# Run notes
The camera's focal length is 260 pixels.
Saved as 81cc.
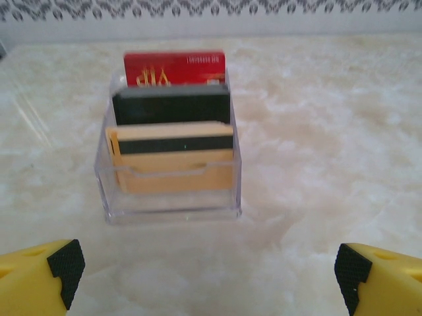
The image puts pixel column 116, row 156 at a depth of 20cm.
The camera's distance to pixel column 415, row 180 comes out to 23cm.
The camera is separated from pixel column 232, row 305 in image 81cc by 16cm.
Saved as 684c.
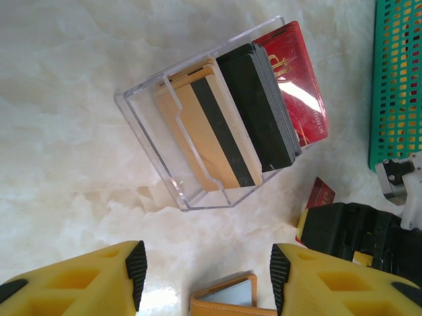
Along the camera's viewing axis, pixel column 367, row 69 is 40cm out.
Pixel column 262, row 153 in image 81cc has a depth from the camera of 25cm.
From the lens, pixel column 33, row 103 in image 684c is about 15cm away.
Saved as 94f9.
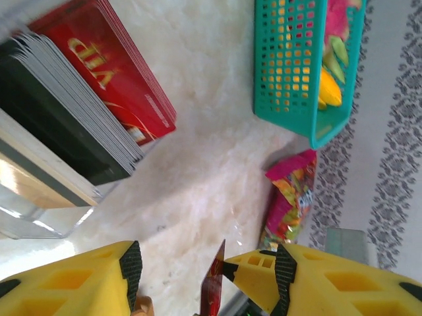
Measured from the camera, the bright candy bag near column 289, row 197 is 47cm away.
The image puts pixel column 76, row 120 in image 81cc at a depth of 29cm.
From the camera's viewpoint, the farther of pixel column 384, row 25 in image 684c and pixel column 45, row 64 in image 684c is pixel column 384, row 25 in image 684c.
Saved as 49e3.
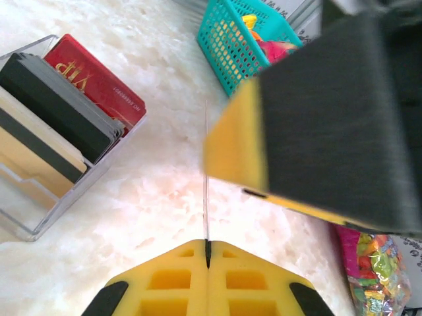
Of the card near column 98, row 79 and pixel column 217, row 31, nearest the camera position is the card near column 98, row 79.
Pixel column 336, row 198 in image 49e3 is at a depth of 6cm.
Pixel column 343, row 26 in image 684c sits 35cm from the camera.
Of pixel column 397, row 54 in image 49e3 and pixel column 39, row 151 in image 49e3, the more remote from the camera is pixel column 39, row 151 in image 49e3.
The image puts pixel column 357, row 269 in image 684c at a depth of 7cm.
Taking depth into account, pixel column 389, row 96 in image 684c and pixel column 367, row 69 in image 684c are 5cm apart.
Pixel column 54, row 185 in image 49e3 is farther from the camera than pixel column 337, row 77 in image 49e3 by 12cm.
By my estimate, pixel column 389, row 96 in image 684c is 38cm from the camera.
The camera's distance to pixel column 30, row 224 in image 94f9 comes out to 18cm.
